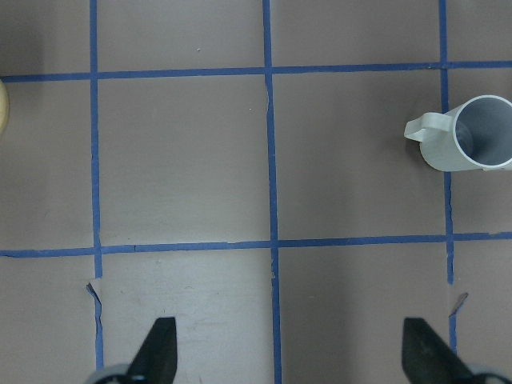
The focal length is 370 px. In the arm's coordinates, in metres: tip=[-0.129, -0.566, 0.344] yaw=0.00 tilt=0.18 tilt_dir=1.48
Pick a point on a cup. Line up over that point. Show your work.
Cup: at (479, 139)
Where the gripper would land: (265, 252)
Error right in the picture ≈ 0.283 m
Error up in the picture ≈ 0.144 m
Picture right, in the arm's axes = (cos(yaw), sin(yaw)) = (cos(0.00), sin(0.00)) = (1.000, 0.000)
Picture up, in the arm's axes = (-sin(yaw), cos(yaw)) = (0.000, 1.000)
Move = error right · picture right + error up · picture up = 0.283 · (1.000, 0.000) + 0.144 · (0.000, 1.000) = (0.283, 0.144) m
Target = tip + move = (-0.129, -0.566) + (0.283, 0.144) = (0.154, -0.422) m
Distance to move = √(0.283² + 0.144²) = 0.318 m
Already lined up (within 0.02 m)? 0.318 ≥ 0.02, so no
